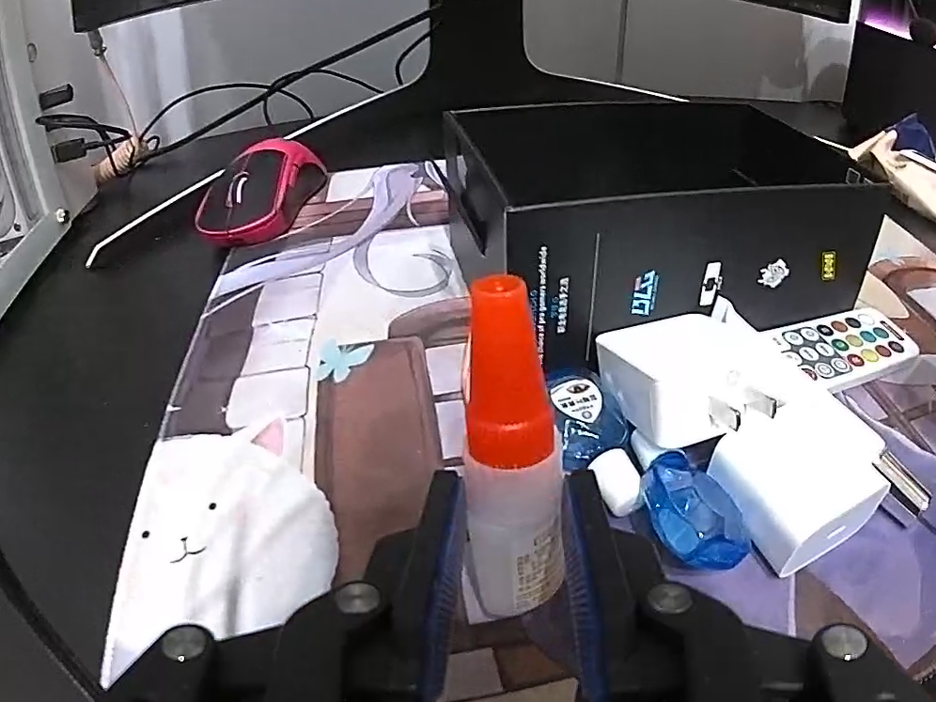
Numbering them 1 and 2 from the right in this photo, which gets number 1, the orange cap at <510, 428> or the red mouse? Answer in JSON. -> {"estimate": "the orange cap"}
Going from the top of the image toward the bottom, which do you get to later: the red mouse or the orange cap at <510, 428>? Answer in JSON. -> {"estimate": "the orange cap"}
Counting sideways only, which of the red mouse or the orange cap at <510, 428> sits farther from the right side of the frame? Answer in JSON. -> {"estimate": "the red mouse"}
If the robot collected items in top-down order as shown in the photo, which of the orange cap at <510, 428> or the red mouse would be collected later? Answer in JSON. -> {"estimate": "the orange cap"}
